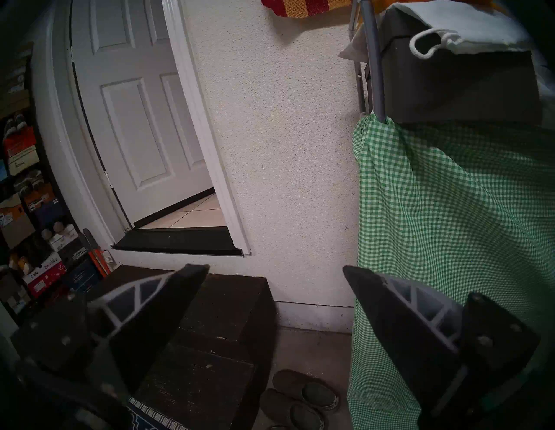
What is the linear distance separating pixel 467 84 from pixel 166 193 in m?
1.41

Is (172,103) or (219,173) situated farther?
(172,103)

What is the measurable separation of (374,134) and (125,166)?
1.29m

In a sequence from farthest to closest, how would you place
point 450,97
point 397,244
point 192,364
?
point 192,364 → point 397,244 → point 450,97

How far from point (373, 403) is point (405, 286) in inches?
21.03

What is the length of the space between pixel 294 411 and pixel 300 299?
39.8 cm

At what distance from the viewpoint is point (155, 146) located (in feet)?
3.87

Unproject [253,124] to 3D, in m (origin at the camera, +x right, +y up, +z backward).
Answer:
(-0.061, 0.245, -0.566)

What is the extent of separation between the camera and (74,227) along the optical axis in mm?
1133

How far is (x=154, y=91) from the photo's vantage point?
3.632 ft

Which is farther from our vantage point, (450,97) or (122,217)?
(122,217)

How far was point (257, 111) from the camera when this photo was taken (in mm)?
546

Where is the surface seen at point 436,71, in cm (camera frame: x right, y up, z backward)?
(13.9, 12.3, -15.0)

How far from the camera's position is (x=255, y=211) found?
694 millimetres

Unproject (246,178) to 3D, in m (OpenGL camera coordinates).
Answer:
(-0.089, 0.107, -0.647)

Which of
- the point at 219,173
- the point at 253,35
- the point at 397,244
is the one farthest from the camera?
the point at 219,173

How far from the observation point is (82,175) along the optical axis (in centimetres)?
91.8

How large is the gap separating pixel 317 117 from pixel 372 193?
0.34 m

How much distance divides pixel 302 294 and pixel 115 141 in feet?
4.01

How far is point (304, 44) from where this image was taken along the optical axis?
0.44m

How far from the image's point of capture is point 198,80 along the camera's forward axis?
0.55 m

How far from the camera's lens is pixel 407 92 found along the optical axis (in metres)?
0.17
